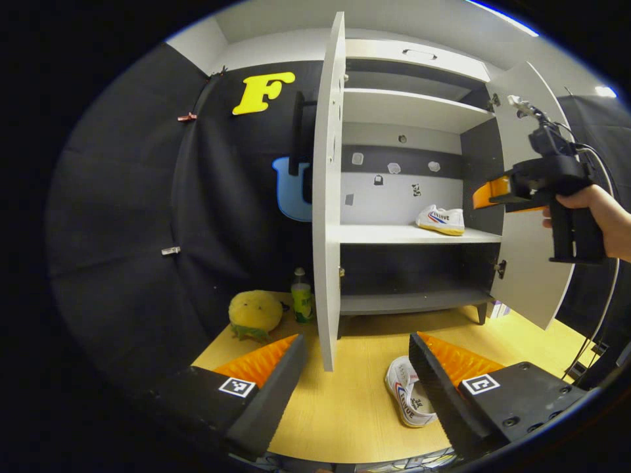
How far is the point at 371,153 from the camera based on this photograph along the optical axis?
0.689 meters

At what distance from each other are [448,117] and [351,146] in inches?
14.75

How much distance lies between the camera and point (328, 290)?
0.255 metres

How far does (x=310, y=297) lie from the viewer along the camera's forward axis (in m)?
0.625

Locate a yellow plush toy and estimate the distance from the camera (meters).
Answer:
(255, 313), 0.550 meters

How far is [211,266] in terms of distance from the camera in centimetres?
91.1

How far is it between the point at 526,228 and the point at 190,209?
123.5 cm

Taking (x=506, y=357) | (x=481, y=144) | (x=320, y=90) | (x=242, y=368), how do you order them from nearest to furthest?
(x=242, y=368), (x=320, y=90), (x=506, y=357), (x=481, y=144)

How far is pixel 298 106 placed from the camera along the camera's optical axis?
73.0cm

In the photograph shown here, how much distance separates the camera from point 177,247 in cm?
82.3

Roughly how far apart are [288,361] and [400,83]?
0.936 meters

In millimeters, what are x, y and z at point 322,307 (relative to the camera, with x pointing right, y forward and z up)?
(6, 240, -97)

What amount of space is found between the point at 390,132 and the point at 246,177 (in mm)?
624

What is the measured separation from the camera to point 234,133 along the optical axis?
826mm

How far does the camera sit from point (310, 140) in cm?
79.9

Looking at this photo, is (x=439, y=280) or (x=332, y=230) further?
(x=439, y=280)

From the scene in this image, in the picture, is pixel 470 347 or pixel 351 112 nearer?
pixel 470 347

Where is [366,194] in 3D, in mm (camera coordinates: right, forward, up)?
(178, 718, 170)

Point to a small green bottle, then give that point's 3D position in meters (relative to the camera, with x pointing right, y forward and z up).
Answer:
(300, 299), at (-0.050, 0.607, -0.213)
